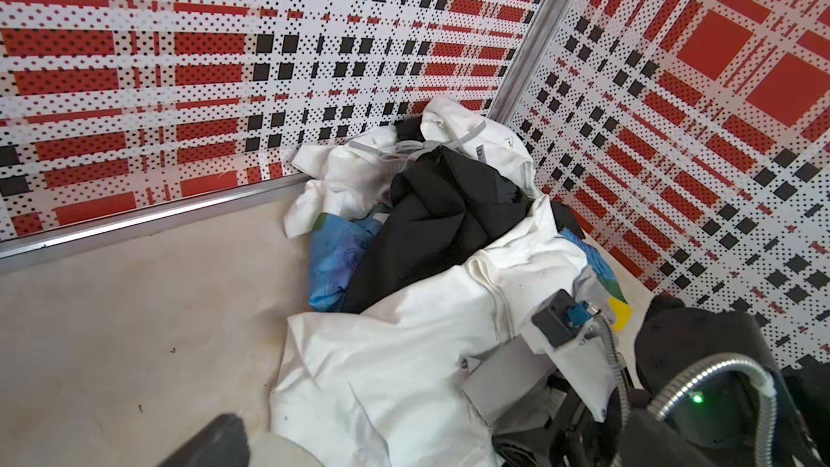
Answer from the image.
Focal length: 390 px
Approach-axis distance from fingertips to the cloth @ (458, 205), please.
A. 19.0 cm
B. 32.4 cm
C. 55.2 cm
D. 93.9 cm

B

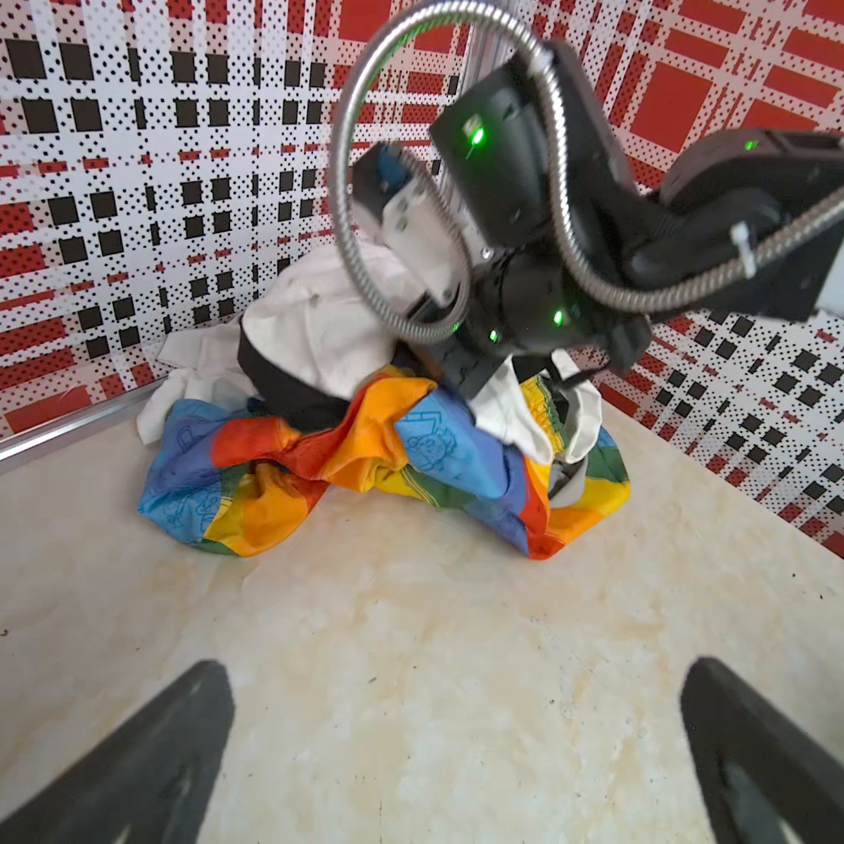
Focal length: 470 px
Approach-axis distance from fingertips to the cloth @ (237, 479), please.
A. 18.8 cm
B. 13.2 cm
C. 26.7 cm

C

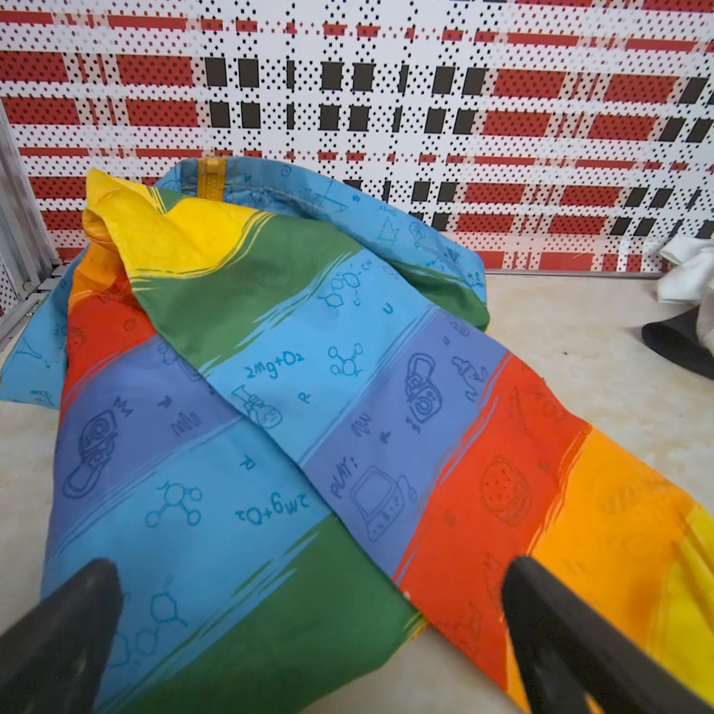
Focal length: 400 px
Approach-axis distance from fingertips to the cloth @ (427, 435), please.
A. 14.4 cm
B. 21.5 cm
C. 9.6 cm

C

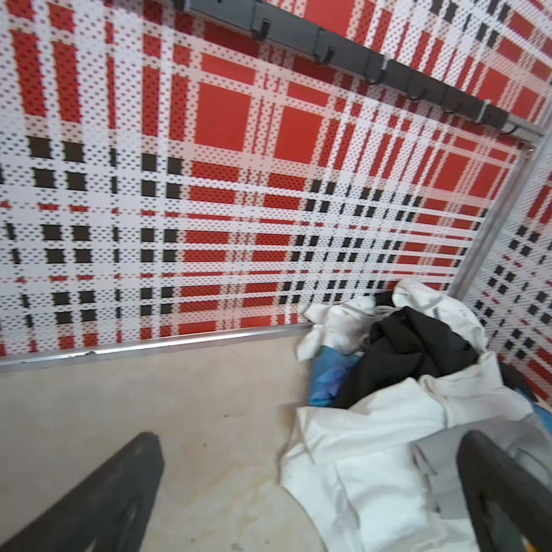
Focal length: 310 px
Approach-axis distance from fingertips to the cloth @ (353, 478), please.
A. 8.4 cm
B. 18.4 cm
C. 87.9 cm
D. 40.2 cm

B

